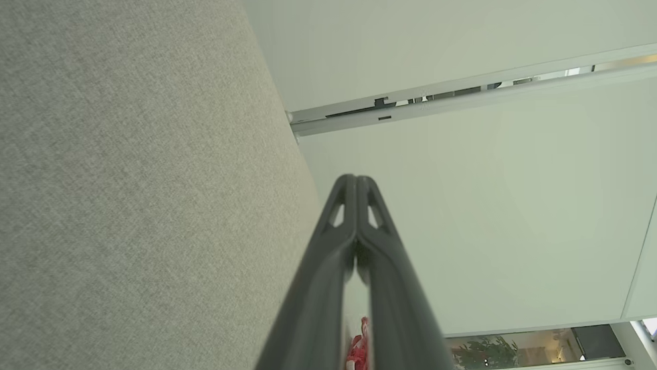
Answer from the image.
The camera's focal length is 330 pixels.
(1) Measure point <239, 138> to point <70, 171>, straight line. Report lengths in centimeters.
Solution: approx. 16.7 centimetres
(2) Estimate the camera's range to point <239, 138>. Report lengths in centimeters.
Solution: approx. 32.2 centimetres
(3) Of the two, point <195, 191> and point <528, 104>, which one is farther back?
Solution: point <528, 104>
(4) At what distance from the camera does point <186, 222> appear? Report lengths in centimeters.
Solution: approx. 23.9 centimetres
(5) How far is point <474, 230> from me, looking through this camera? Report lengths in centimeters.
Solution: approx. 92.4 centimetres
